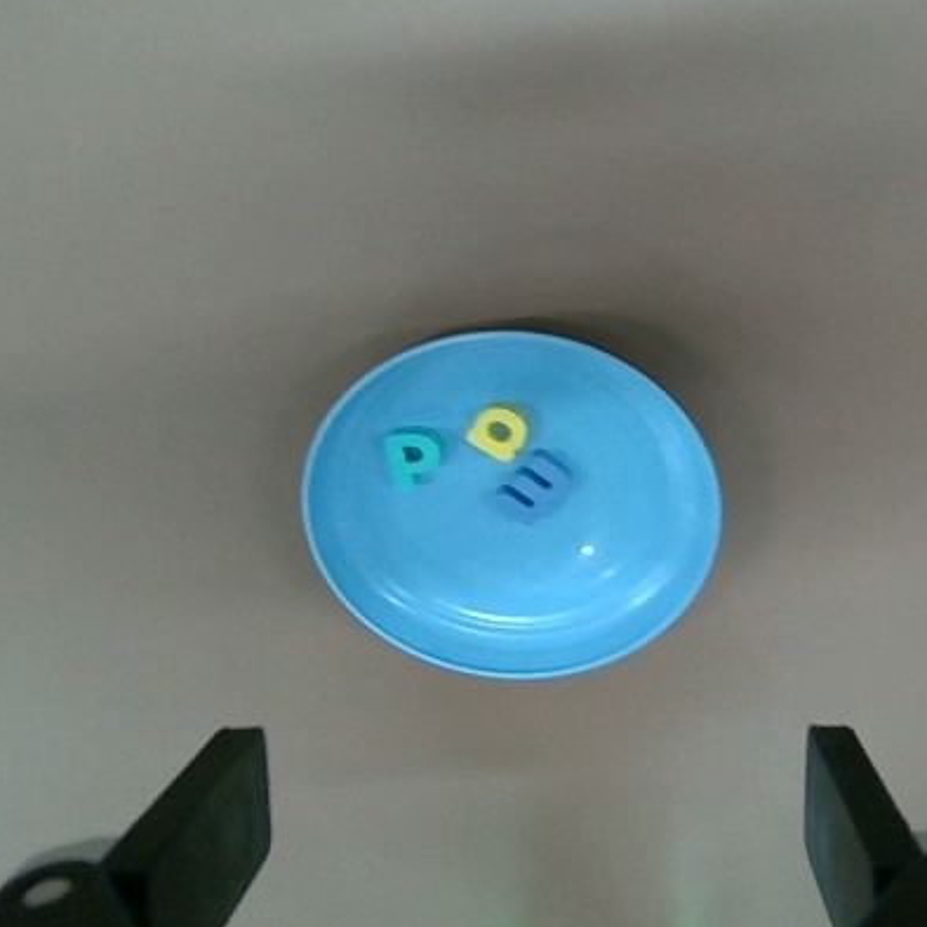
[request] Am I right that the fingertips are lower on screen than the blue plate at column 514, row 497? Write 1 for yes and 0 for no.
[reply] 1
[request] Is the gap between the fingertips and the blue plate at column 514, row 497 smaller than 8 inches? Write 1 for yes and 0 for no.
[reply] 0
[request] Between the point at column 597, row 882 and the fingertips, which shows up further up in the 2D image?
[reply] the fingertips
